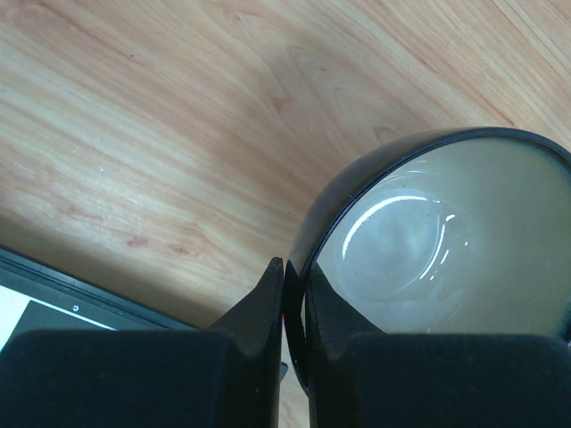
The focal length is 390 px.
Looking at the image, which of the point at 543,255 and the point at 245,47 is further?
the point at 245,47

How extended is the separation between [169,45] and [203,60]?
17 millimetres

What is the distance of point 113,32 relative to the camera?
174 mm

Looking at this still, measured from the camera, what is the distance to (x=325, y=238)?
11.0 centimetres

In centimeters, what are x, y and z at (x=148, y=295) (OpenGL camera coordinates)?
(-6.9, -4.1, -19.6)

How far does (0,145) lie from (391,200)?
17.2cm

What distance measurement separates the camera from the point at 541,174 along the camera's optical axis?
13.5cm

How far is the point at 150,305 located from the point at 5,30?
137mm

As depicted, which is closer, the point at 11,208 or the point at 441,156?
the point at 441,156

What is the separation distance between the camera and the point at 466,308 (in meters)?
0.168

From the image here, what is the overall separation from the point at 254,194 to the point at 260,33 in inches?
3.13

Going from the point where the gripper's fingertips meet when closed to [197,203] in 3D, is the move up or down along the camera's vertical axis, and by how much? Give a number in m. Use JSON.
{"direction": "up", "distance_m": 0.025}

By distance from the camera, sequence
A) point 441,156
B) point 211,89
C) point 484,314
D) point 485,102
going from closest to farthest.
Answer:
1. point 441,156
2. point 484,314
3. point 211,89
4. point 485,102

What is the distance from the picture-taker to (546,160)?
0.130m

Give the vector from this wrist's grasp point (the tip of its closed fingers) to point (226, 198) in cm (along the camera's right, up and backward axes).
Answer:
(-3.4, 2.8, -4.9)

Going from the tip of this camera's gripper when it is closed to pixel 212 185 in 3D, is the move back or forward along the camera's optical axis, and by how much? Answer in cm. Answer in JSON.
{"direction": "forward", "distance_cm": 4.6}

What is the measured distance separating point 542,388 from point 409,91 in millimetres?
205

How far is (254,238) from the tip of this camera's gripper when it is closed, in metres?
0.059

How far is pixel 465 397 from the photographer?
3.0 cm

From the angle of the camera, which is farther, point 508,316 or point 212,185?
point 212,185

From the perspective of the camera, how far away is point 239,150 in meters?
0.196

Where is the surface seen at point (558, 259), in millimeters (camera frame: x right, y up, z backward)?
(109, -18, -149)

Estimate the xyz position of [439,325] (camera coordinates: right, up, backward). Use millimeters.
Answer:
(70, -51, -172)

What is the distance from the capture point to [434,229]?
167 millimetres

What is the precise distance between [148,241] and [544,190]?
174 mm

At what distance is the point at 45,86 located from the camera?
0.562ft

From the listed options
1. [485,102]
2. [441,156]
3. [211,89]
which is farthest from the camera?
[485,102]
